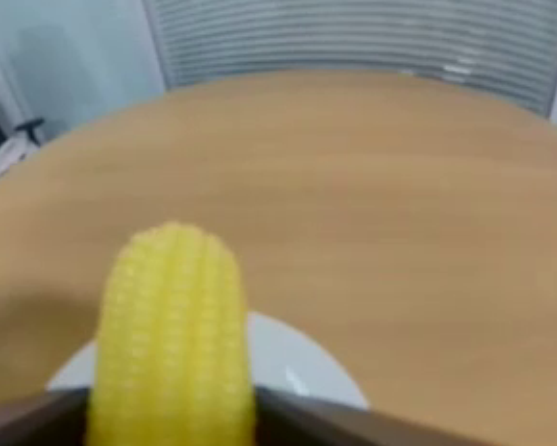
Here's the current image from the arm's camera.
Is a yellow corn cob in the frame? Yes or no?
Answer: yes
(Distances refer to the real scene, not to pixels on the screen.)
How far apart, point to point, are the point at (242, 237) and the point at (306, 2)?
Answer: roughly 0.699 meters
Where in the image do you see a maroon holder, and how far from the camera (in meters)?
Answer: I can't find the maroon holder in this picture.
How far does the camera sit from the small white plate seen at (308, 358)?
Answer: roughly 0.122 meters
